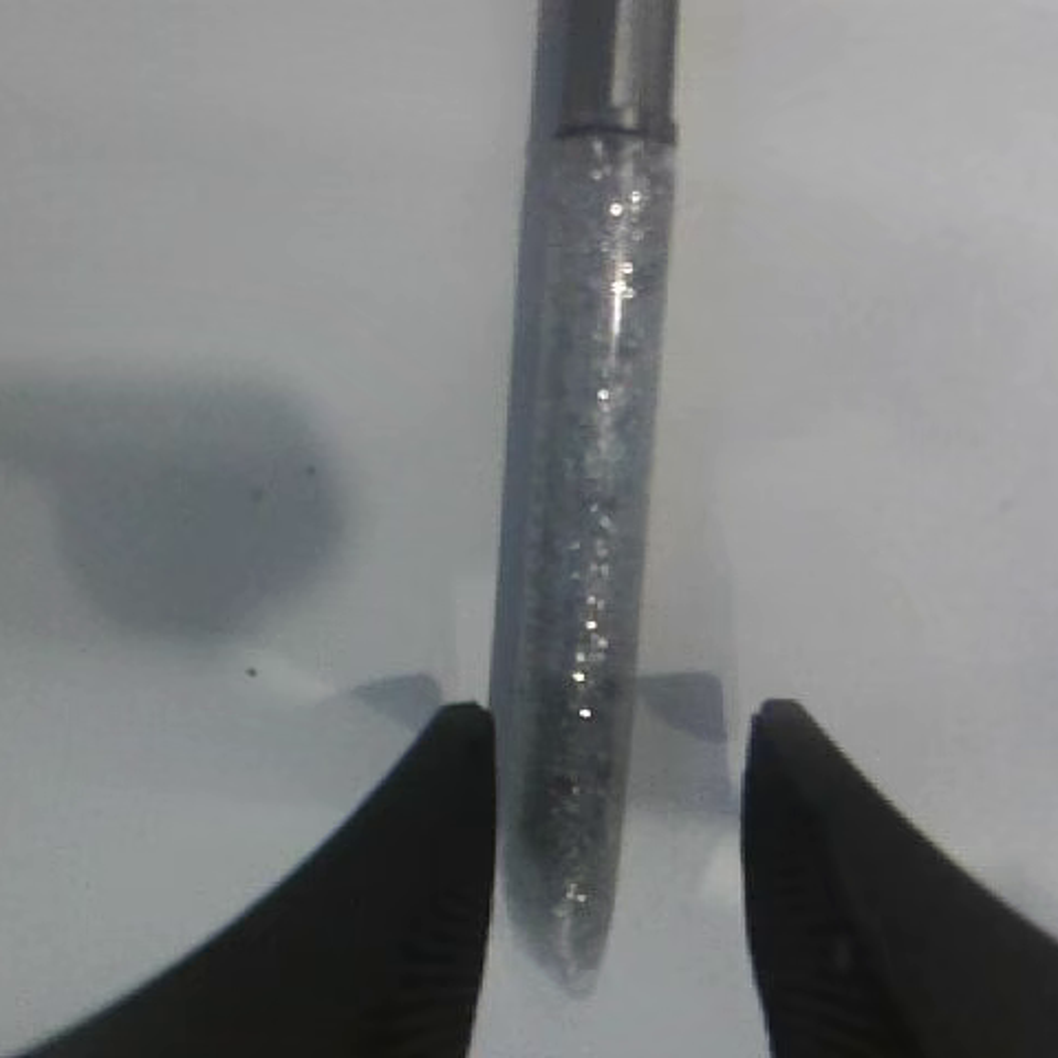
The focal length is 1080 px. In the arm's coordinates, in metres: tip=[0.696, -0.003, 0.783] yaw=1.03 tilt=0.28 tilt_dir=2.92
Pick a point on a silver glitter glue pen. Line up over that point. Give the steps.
Silver glitter glue pen: pixel (594, 532)
Going straight down, the gripper lands at: (624, 750)
Error right in the picture: about -0.004 m
Error up in the picture: about 0.026 m
Picture right, in the arm's axes = (cos(yaw), sin(yaw)) = (cos(1.03), sin(1.03)) = (0.515, 0.857)
Picture up, in the arm's axes = (-sin(yaw), cos(yaw)) = (-0.857, 0.515)
Move = error right * picture right + error up * picture up = -0.004 * (0.515, 0.857) + 0.026 * (-0.857, 0.515) = (-0.024, 0.010) m
Target = tip + move = (0.696, -0.003) + (-0.024, 0.010) = (0.672, 0.007) m
Distance to move = sqrt((-0.024)^2 + 0.010^2) = 0.026 m
Lined up already (within 0.02 m)? 0.026 >= 0.02, so no
